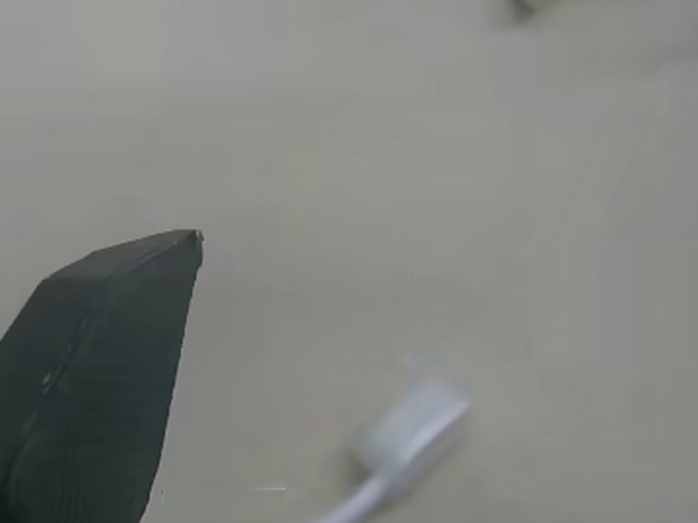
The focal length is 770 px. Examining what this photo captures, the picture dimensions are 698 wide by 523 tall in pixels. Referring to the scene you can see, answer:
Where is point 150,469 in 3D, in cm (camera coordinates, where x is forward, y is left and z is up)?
(8.6, 2.1, -2.2)

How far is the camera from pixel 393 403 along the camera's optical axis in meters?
0.198

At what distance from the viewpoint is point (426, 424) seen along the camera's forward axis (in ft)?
0.640

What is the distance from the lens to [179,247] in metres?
0.097

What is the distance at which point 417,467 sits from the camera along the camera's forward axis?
0.192m

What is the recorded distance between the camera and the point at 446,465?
7.58 inches

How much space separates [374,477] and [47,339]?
133 millimetres

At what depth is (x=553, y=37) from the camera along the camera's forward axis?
0.869 ft

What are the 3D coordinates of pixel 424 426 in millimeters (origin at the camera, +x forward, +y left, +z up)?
(195, -19, -41)

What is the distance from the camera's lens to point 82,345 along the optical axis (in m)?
0.069

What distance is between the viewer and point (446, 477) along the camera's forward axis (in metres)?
0.191

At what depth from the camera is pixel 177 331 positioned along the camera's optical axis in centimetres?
9.5

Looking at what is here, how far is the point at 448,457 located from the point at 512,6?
0.166 metres

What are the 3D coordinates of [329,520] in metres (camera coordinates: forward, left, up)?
(0.185, 0.004, -0.061)
